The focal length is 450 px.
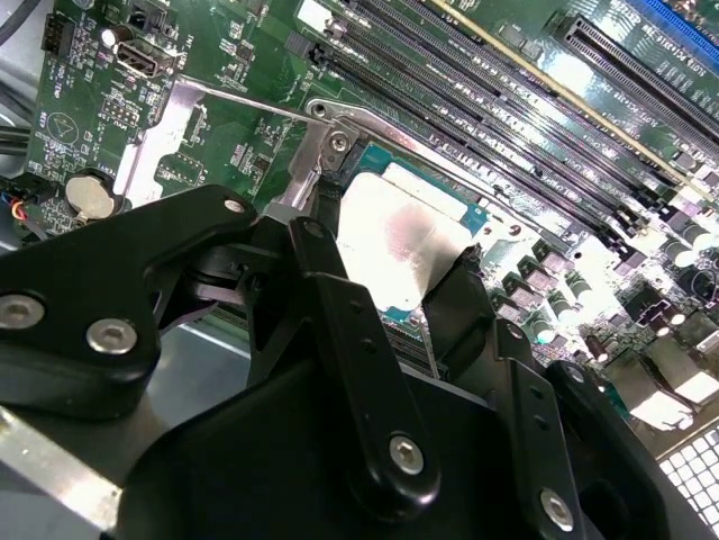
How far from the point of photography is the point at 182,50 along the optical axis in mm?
159

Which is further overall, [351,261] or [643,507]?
[351,261]

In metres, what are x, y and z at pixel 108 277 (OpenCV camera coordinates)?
(-0.040, 0.002, 0.070)

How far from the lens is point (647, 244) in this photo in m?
0.170

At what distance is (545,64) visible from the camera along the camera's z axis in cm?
15.5

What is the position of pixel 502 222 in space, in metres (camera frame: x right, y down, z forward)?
(0.061, -0.019, 0.186)

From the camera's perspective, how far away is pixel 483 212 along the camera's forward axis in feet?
0.471

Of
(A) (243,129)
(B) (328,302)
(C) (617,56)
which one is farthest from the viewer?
(A) (243,129)

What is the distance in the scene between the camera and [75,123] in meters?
0.174

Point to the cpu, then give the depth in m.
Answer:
(393,242), 0.144 m

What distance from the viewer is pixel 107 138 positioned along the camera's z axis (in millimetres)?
177

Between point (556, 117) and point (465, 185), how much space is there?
4.0cm

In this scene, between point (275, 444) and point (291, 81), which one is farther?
point (291, 81)

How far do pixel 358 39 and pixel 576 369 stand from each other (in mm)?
123

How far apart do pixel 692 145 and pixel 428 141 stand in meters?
0.099

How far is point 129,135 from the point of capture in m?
0.176

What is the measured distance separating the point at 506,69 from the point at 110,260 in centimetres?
14.1

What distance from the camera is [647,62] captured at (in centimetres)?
15.3
